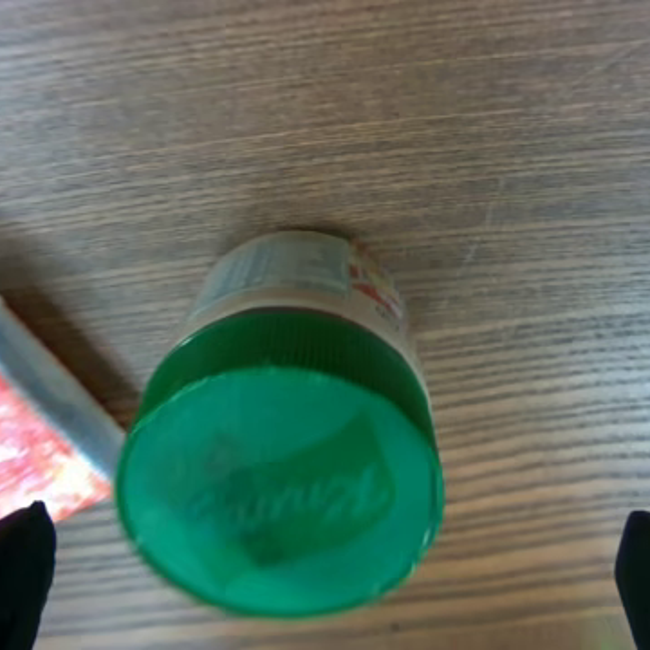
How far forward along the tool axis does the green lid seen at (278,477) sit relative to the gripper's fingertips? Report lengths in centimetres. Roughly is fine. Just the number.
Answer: 2
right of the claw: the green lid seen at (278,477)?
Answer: no
